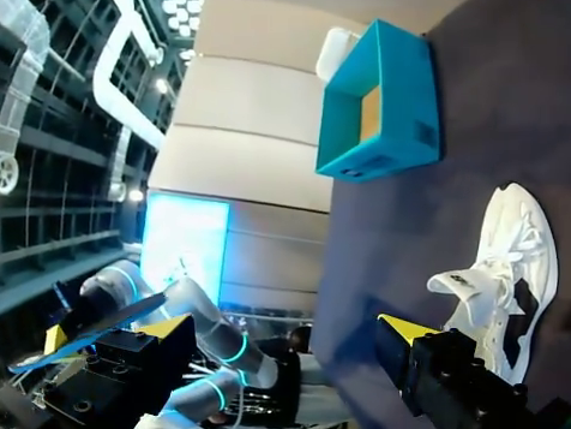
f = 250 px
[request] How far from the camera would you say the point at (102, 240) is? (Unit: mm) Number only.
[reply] 5373
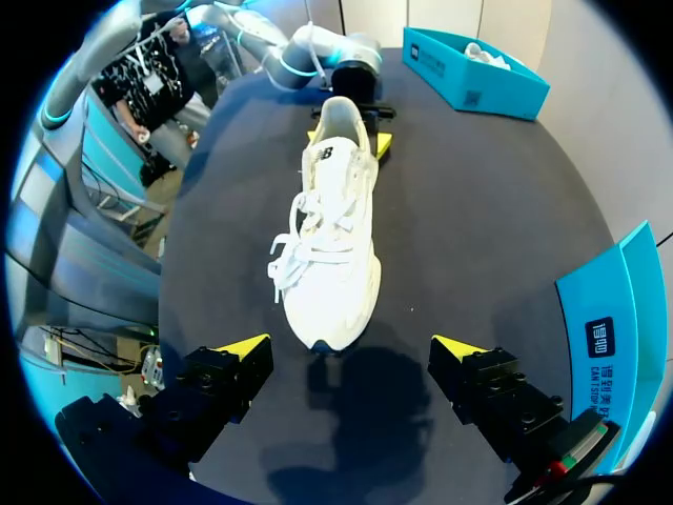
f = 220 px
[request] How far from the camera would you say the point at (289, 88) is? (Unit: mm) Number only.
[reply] 392
